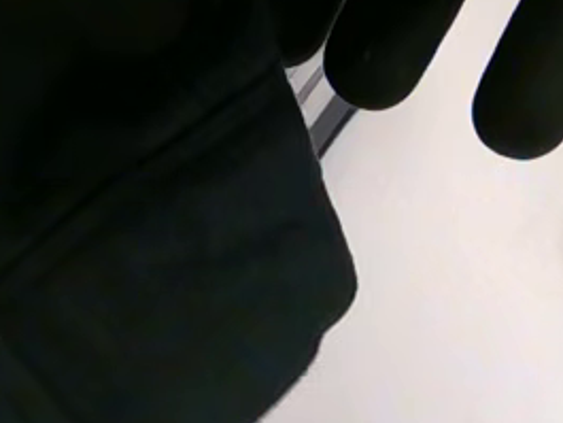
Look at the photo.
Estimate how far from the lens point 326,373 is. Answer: 25.4 centimeters.
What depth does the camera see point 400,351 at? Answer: 27.8 centimeters.
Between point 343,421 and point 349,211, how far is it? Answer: 6.9 centimeters.
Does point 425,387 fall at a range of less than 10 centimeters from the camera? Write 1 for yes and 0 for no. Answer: 0
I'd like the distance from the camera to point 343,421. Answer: 25.2 centimeters.
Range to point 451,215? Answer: 31.9 centimeters.
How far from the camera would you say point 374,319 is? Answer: 27.5 centimeters.
